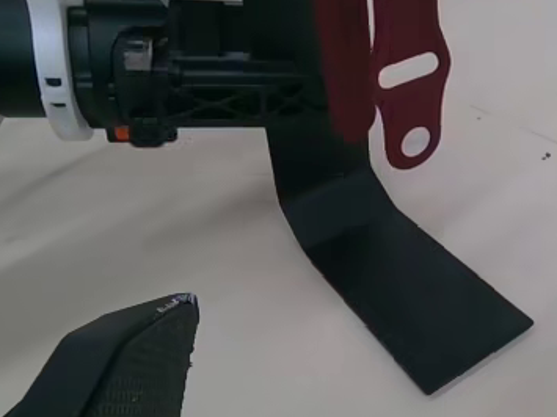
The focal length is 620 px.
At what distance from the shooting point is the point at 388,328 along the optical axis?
0.805 ft

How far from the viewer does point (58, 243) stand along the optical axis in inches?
12.78

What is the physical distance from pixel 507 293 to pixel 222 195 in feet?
0.511

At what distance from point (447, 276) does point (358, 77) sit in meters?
0.101

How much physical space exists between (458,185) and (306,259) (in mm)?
88

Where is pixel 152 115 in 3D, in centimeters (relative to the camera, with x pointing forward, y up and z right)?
(24.4, 3.5, -4.7)

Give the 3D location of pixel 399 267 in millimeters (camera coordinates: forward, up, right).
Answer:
(270, -26, 54)

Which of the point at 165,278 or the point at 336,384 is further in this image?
the point at 165,278

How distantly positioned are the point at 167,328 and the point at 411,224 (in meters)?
0.215

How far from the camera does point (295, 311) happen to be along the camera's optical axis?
0.265 m

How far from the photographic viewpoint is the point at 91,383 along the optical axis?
0.227 feet

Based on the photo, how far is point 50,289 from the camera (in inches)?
11.80

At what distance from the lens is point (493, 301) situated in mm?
246

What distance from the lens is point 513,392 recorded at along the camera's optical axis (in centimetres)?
21.6

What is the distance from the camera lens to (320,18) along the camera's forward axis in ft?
0.643

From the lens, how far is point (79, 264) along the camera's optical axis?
0.310 meters

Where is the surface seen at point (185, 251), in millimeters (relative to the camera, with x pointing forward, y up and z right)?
(304, -22, -44)

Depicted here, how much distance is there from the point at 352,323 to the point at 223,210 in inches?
4.00

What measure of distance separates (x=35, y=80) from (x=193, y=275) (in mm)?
105
